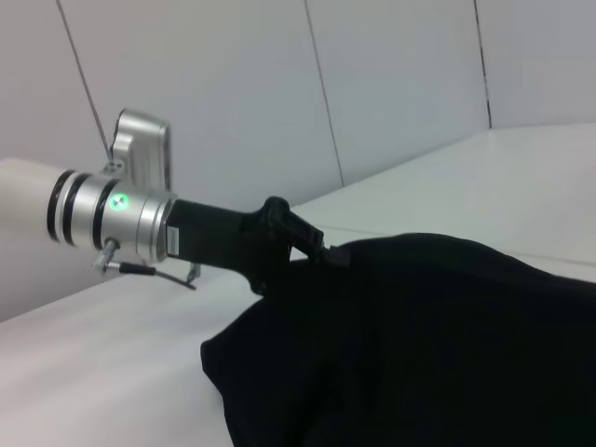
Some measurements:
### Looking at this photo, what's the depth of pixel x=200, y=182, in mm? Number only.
884

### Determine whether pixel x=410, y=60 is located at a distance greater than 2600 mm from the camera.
No.

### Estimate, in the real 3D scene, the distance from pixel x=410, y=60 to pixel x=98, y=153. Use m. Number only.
0.62

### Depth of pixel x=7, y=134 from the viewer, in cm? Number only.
72

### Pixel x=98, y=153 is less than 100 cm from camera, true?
Yes.

